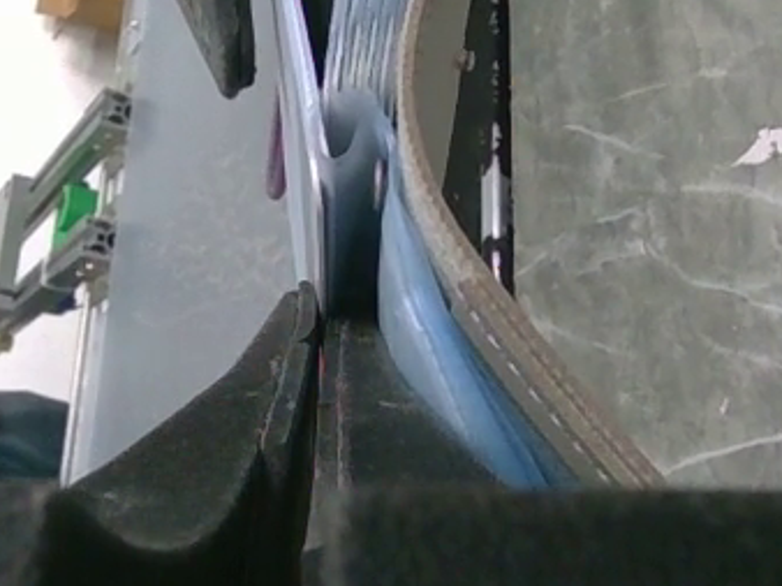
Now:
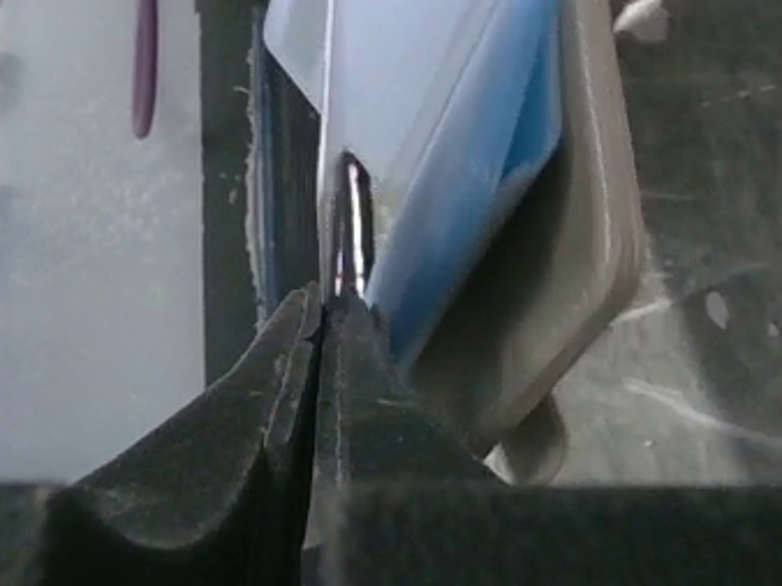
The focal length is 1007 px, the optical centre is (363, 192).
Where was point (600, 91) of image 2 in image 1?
moved
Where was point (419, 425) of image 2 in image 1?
on the gripper
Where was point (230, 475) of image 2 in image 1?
on the gripper
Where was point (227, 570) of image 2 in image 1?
on the gripper
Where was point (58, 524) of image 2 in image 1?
on the gripper
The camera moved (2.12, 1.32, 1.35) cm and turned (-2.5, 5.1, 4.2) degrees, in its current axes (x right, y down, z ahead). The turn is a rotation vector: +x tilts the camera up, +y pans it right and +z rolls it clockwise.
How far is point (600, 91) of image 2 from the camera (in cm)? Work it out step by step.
Match in image 1: it moved, so can't triangulate
Depth by eye ≈ 12.6 cm
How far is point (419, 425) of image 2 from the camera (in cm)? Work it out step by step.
Match in image 1: it moves with the camera, so can't triangulate
Depth by eye ≈ 9.3 cm
